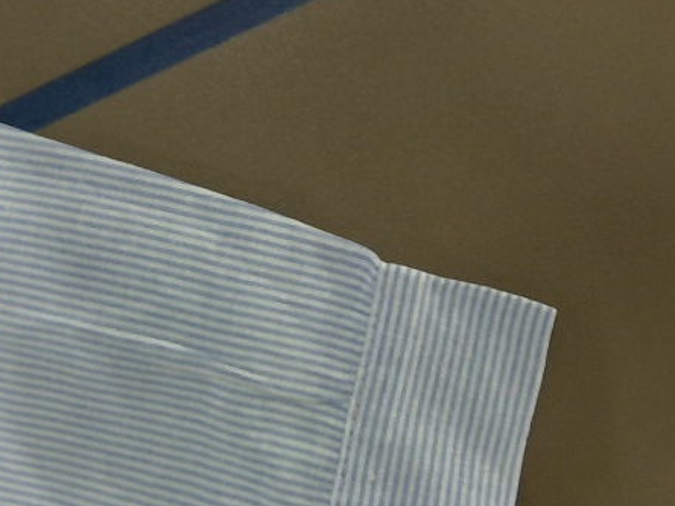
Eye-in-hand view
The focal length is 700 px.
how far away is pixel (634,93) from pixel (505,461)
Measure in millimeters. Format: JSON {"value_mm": 96}
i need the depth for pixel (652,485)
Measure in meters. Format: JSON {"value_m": 0.172}
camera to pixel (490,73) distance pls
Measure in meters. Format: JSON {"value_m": 0.176}
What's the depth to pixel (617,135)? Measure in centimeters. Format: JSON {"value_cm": 17.3}
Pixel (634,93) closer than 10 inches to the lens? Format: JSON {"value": true}
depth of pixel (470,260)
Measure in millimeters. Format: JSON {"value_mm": 176}
